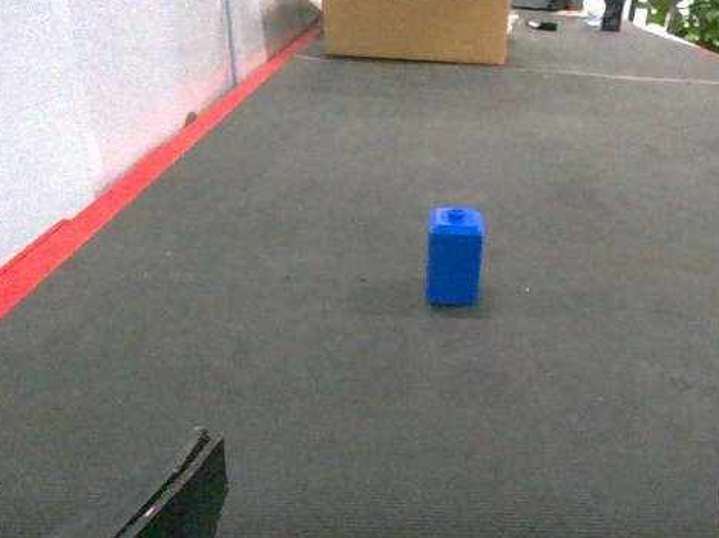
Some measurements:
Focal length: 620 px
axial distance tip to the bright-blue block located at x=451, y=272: 39.4 cm
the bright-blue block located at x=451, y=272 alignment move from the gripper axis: right: 1.2 cm / down: 18.1 cm
